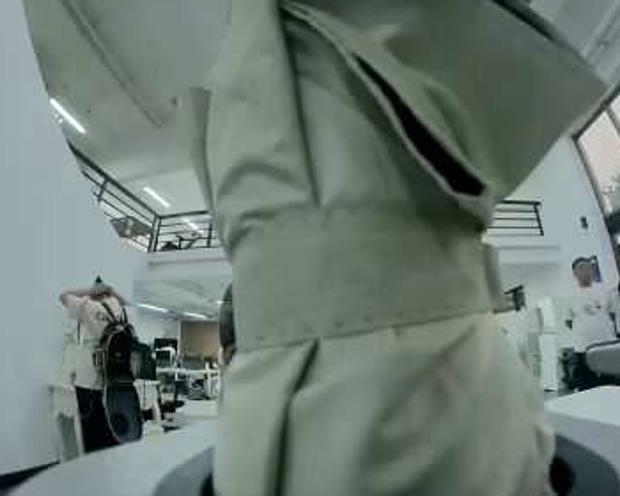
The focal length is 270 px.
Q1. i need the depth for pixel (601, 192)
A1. It's 276.8 centimetres away.

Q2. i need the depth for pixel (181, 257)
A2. It's 448.7 centimetres away.

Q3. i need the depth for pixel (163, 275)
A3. It's 452.5 centimetres away.

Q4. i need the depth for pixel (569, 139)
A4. It's 325.3 centimetres away.

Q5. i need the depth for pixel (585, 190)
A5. It's 289.6 centimetres away.

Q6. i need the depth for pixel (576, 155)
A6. It's 312.5 centimetres away.

